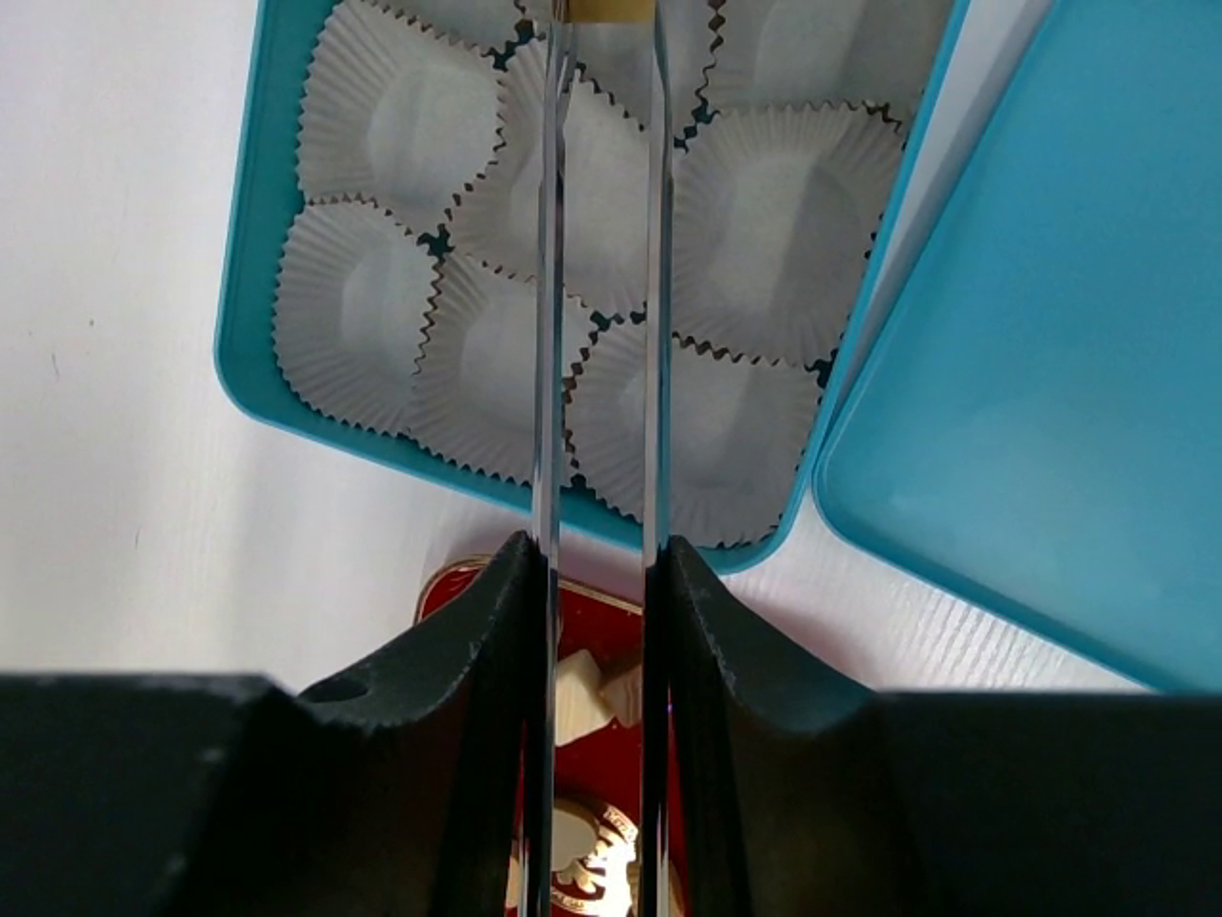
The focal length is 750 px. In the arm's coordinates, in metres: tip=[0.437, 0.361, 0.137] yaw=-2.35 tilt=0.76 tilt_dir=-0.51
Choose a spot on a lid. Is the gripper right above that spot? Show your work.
Lid: at (1024, 449)
Spot straight below the gripper: (687, 465)
Error right in the picture ≈ 0.105 m
Error up in the picture ≈ 0.009 m
Picture right, in the arm's axes = (cos(yaw), sin(yaw)) = (cos(-2.35), sin(-2.35)) = (-0.703, -0.711)
Picture up, in the arm's axes = (-sin(yaw), cos(yaw)) = (0.711, -0.703)
Move = error right × picture right + error up × picture up = 0.105 × (-0.703, -0.711) + 0.009 × (0.711, -0.703) = (-0.067, -0.081) m
Target = tip + move = (0.437, 0.361) + (-0.067, -0.081) = (0.370, 0.280) m
Length of the move = √((-0.067)² + (-0.081)²) = 0.105 m
Lined up (within 0.02 m)? 0.105 ≥ 0.02, so no
